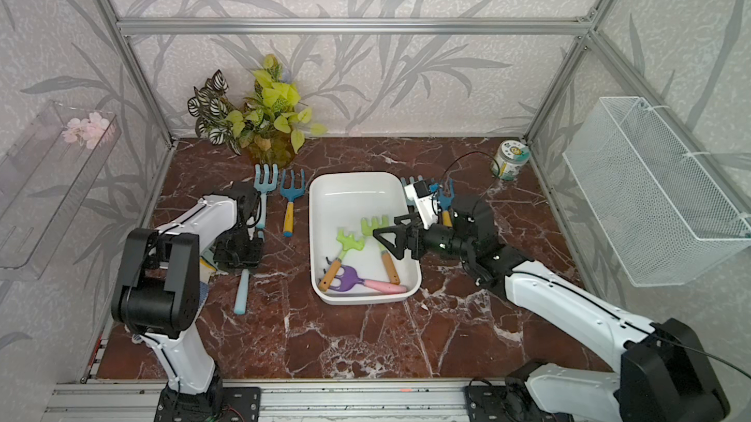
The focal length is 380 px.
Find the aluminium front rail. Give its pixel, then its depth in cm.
(90, 409), 76.9 cm
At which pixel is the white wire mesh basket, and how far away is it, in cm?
(648, 224), 78.7 cm
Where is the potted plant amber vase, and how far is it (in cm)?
(268, 130), 100.8 cm
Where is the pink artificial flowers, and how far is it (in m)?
(93, 130), 0.772 m
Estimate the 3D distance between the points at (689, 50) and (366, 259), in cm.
78.7
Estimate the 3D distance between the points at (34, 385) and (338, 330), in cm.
59.6
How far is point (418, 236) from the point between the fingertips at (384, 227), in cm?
11.0
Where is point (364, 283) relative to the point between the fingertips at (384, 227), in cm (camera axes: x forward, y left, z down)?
9.4, 3.5, 14.8
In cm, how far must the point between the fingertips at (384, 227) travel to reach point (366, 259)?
18.7
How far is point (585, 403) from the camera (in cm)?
53.5
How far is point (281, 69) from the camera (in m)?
1.055
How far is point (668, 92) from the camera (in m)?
0.774
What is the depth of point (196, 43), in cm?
101.6
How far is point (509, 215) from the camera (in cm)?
104.4
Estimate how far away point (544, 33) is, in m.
1.008
